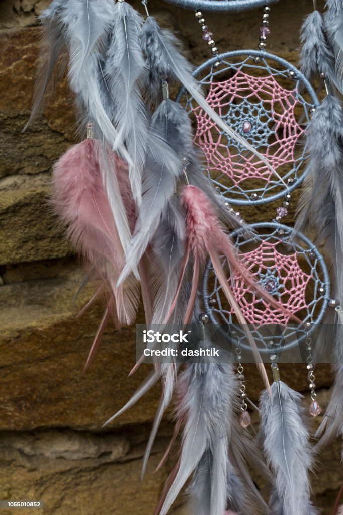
Give the depth of the blue woven hoop wrap at x=261, y=121 relative to the camera. Answer in m. Number only. -> 0.543
Depth to the pink feather at x=95, y=227, please. Answer in m. Number only. -> 0.505
Taking 1m as the threshold, is the pink woven web at x=262, y=131 beyond it from the camera? Return a boolean. -> false
Is the long gray feather at x=127, y=89 more in the foreground than the spot at x=295, y=10? Return a boolean. -> true
